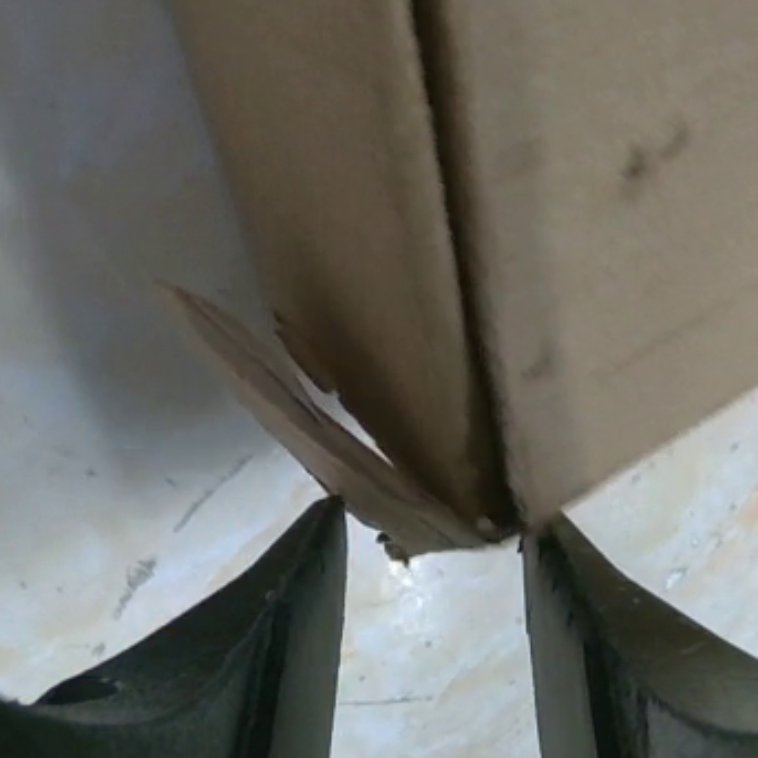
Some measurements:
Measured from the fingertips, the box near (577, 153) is 81 millimetres away.
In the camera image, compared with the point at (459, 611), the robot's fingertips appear higher.
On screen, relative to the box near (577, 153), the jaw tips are lower.
